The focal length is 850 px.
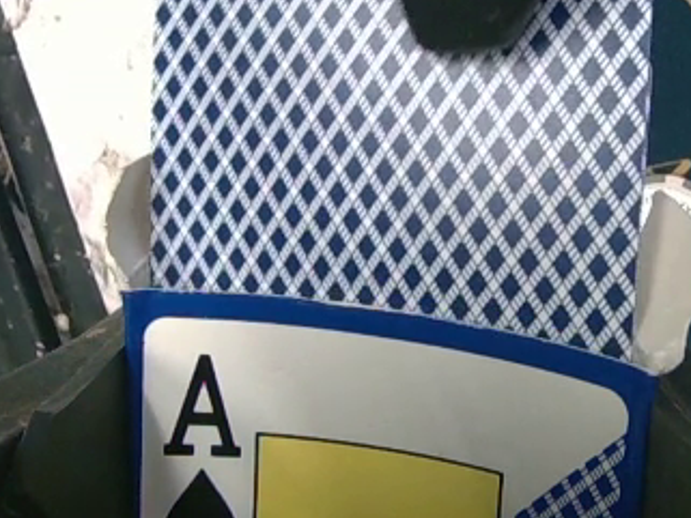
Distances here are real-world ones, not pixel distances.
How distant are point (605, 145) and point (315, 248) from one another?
0.04 meters

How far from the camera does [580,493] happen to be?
0.321ft

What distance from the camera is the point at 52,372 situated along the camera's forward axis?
10.3 cm

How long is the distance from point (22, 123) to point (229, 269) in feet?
0.71

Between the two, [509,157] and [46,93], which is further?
[46,93]

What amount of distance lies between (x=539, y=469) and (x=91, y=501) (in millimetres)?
51

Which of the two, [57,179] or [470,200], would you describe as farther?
[57,179]

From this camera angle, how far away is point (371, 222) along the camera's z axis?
0.329 feet

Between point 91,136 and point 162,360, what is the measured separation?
0.20 m

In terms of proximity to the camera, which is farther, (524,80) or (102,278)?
(102,278)

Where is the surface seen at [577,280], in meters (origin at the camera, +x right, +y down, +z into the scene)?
(0.026, 0.002, 0.094)

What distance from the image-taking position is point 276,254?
0.10 meters

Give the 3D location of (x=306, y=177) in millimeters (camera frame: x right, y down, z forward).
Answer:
(-5, -10, 102)

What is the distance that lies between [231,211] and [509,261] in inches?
1.37

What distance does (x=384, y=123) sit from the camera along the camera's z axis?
0.10 m

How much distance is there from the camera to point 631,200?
0.09 meters

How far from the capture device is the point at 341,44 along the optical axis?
98 millimetres

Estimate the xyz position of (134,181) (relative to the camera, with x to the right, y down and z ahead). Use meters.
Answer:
(-0.027, -0.010, 0.110)

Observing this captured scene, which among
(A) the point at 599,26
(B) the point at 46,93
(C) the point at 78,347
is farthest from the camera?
(B) the point at 46,93

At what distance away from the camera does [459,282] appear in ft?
0.32

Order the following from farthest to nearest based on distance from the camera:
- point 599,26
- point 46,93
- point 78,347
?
point 46,93
point 78,347
point 599,26

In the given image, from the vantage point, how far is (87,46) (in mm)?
281

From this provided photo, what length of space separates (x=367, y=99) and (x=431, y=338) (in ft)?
0.10
